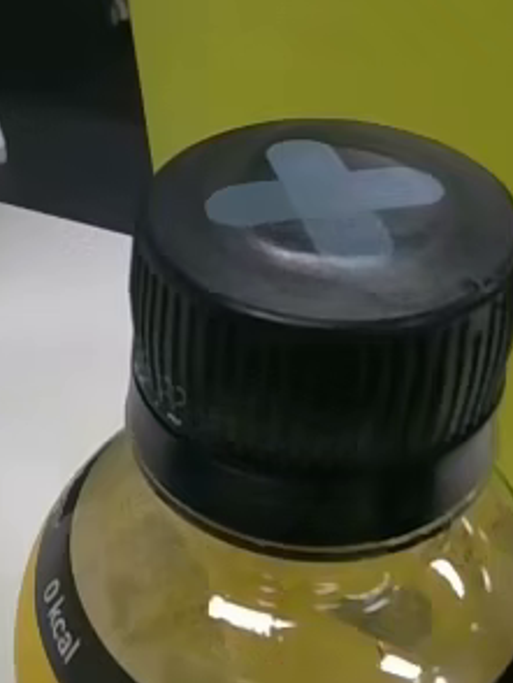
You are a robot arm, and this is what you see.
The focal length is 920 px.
Give me the difference in range between the point at 87,249 and the point at 140,658, the first being farther. -> 34.0cm
Give me the difference in range between the point at 40,156 and the point at 105,317, the first being farther. -> 157.4cm
Give me the difference in range between the point at 235,49 and the point at 142,519, the first being farther. -> 7.0cm
Report the point-to-point distance between the point at 142,519 and the point at 291,591. -> 1.6cm
Looking at this photo, what's the depth of the point at 291,591? -> 8.1cm
